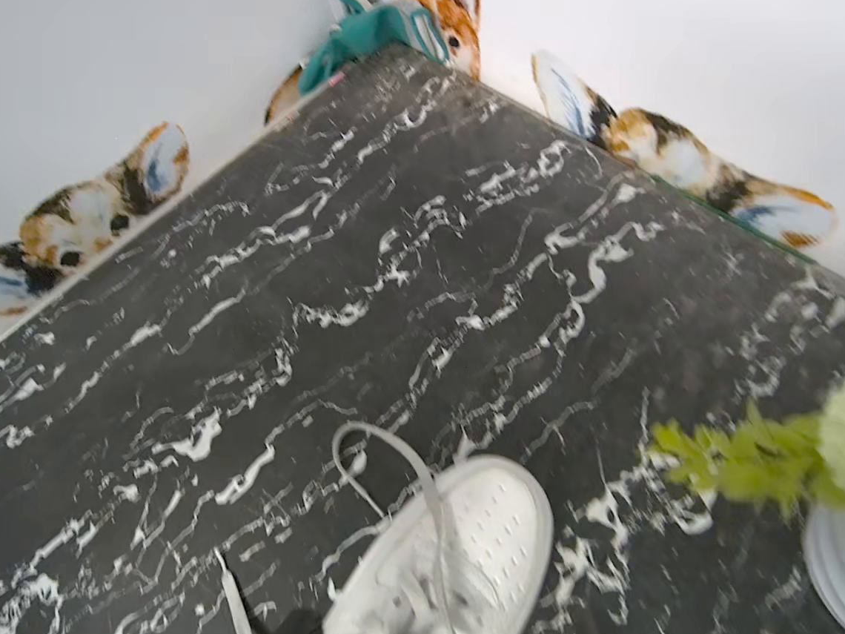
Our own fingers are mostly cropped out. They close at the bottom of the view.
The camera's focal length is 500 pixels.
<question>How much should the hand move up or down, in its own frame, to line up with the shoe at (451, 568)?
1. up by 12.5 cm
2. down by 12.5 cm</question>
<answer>2. down by 12.5 cm</answer>
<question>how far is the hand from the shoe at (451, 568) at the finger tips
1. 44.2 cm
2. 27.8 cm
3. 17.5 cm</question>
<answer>3. 17.5 cm</answer>
